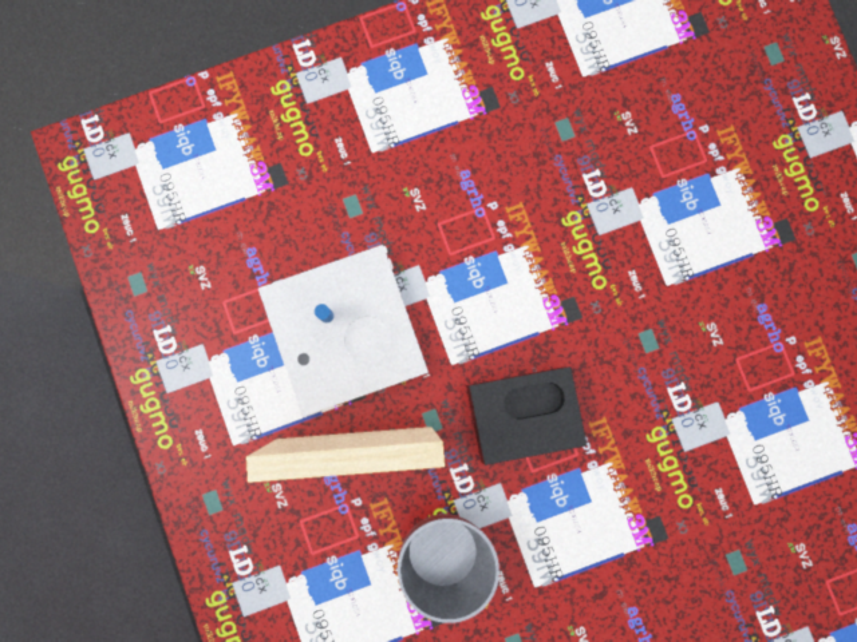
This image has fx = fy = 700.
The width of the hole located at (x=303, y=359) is 1.4 centimetres.
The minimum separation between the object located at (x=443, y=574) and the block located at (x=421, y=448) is 6.1 centimetres.
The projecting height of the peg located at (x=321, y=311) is 5.3 centimetres.
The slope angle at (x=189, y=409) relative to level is 0°.
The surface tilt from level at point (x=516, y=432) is 0°.
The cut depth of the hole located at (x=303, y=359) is 1.7 centimetres.
